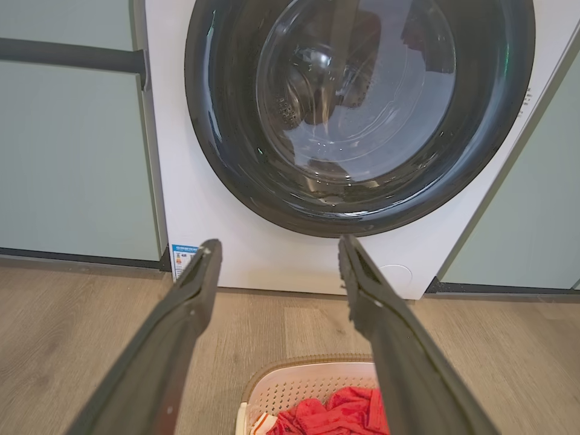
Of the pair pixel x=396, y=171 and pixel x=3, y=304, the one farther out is pixel x=3, y=304.
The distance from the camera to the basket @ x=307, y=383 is 47 cm.
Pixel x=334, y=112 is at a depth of 47 cm.
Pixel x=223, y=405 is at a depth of 51 cm.
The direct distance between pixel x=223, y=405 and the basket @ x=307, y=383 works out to 16 cm.
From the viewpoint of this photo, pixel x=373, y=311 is 8 cm away.
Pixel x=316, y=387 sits 48 cm from the camera.
